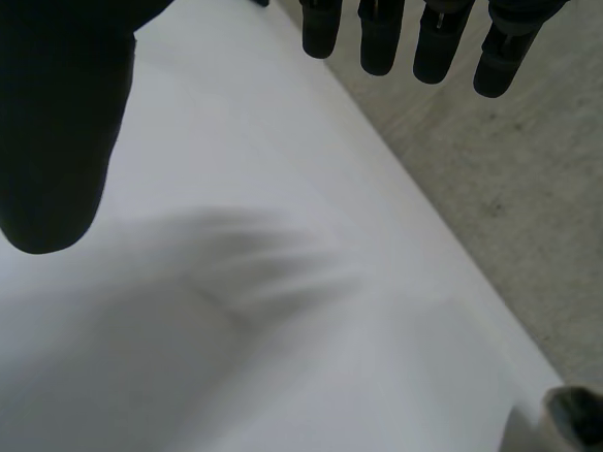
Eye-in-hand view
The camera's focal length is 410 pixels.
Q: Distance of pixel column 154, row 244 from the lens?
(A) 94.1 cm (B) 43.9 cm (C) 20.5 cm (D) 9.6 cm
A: C
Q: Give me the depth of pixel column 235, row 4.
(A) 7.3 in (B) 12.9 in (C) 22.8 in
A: C
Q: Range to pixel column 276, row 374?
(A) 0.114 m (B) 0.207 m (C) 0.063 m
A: B
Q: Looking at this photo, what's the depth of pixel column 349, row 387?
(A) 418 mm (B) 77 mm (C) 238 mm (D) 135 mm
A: C
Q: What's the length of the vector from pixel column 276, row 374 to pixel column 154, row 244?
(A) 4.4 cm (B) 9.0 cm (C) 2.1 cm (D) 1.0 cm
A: B
